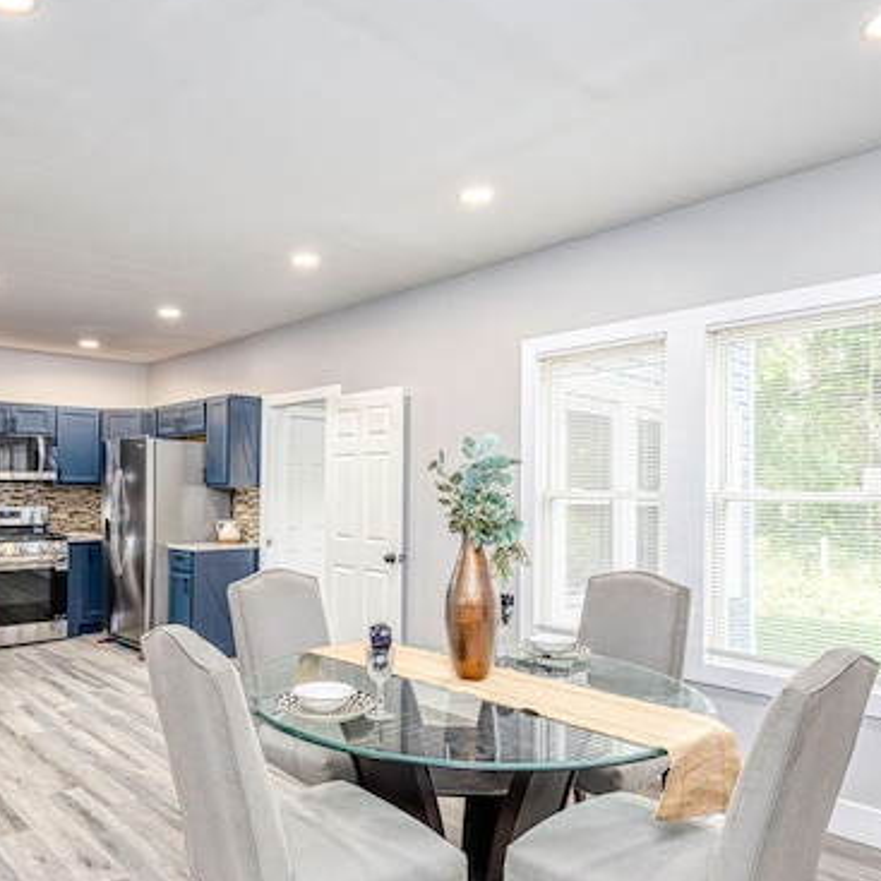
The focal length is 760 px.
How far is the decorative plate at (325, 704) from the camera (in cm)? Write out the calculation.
Opposite edges: (273, 702), (376, 702)
True size ~ 28.4 cm
Apparent size = 376 - 273 = 103 px
Depth = focal length * true size / apparent size = 760 * 28.4 / 103 = 209.6 cm
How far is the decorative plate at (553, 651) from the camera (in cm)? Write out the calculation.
Opposite edges: (526, 649), (580, 651)
True size ~ 18.9 cm
Apparent size = sqrt((580 - 526)**2 + (651 - 649)**2) = 54 px
Depth = focal length * true size / apparent size = 760 * 18.9 / 54 = 266.0 cm
